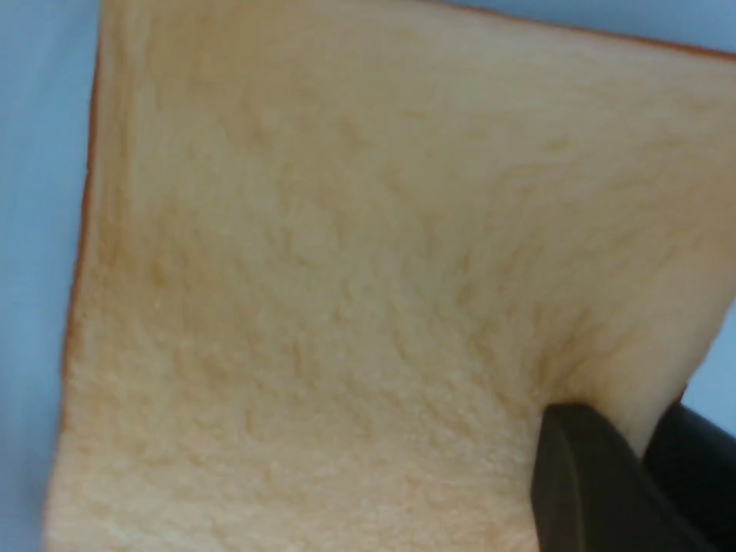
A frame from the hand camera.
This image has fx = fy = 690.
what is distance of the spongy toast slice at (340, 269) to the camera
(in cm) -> 11.4 centimeters.
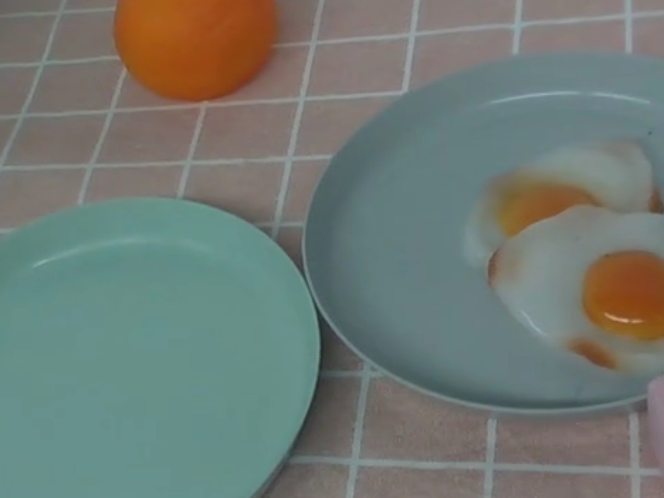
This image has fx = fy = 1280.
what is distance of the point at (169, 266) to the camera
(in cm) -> 54.7 centimeters.
